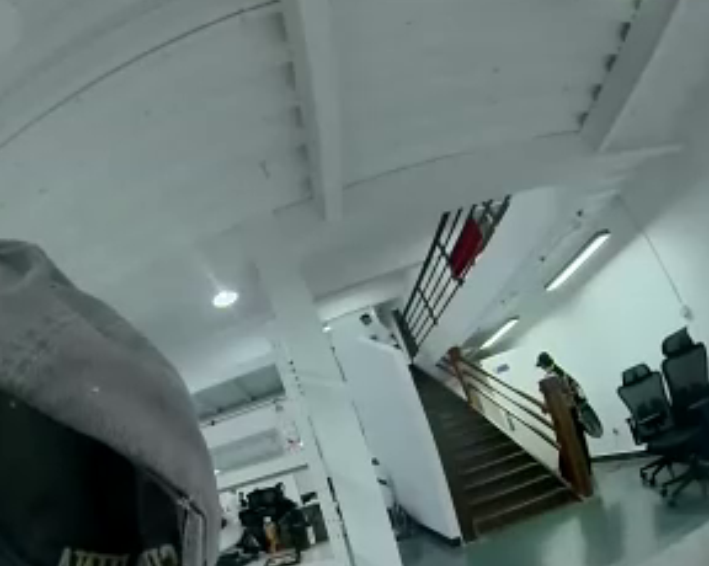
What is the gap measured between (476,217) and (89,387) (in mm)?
5271

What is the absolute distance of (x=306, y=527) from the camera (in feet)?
4.81

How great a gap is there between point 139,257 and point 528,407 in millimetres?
4515

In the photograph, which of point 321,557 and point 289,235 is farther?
point 289,235

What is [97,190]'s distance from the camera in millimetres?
1584

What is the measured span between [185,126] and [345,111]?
790mm

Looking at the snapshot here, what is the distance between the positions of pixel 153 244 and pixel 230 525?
5.526ft

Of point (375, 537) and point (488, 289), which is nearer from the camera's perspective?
point (375, 537)

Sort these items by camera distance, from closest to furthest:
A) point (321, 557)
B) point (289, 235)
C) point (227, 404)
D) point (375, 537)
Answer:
point (321, 557) → point (375, 537) → point (227, 404) → point (289, 235)

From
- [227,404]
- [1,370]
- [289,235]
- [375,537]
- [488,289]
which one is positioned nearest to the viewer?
[1,370]

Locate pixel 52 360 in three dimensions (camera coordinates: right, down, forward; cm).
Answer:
(-8.4, 1.7, 8.1)

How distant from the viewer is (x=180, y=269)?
93.95 inches

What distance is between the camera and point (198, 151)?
176.0 cm

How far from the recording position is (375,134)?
2.22m

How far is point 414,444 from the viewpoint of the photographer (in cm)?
368.2

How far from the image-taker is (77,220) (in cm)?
162.8

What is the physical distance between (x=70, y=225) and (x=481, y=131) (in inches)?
96.99

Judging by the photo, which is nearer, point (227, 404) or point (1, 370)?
point (1, 370)

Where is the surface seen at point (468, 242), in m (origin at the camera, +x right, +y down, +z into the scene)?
(1.466, -0.546, 5.285)

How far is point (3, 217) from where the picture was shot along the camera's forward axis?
132.9cm

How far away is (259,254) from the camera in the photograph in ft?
7.38

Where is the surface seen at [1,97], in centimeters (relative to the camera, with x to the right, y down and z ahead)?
(-115.1, -83.0, 100.0)

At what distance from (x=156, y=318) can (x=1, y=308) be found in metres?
2.95
